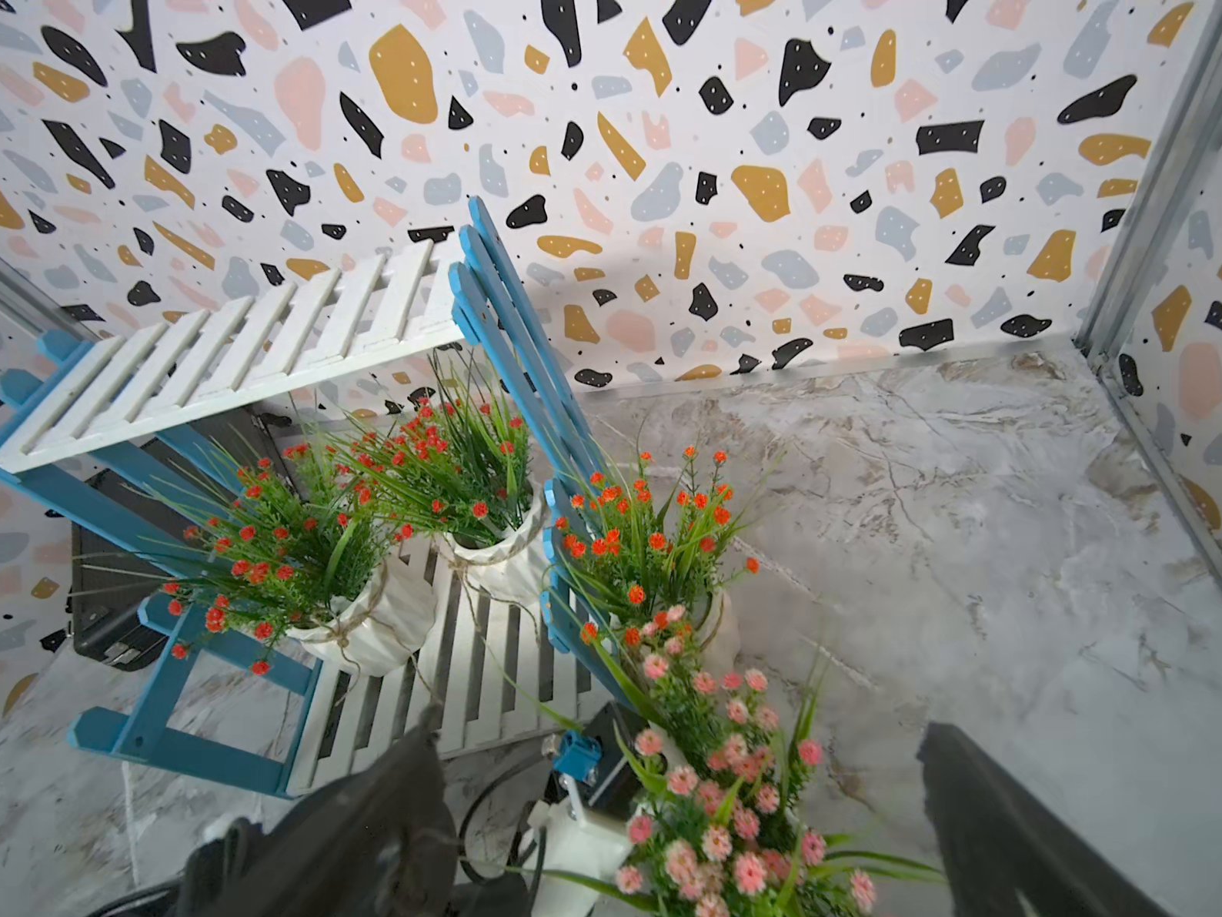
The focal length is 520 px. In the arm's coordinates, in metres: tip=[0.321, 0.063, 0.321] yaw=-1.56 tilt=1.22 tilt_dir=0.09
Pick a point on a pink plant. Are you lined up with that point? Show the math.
Pink plant: at (748, 864)
Going straight down, the gripper lands at: (761, 860)
Offset right in the picture ~ -0.004 m
Offset up in the picture ~ -0.002 m
Picture right, in the arm's axes = (cos(yaw), sin(yaw)) = (cos(-1.56), sin(-1.56)) = (0.011, -1.000)
Picture up, in the arm's axes = (-sin(yaw), cos(yaw)) = (1.000, 0.011)
Move = offset right * picture right + offset up * picture up = -0.004 * (0.011, -1.000) + (-0.002) * (1.000, 0.011) = (-0.002, 0.004) m
Target = tip + move = (0.321, 0.063) + (-0.002, 0.004) = (0.319, 0.067) m
Length of the move = sqrt((-0.002)**2 + 0.004**2) = 0.004 m
Lined up (within 0.02 m)? 0.004 < 0.02, so yes
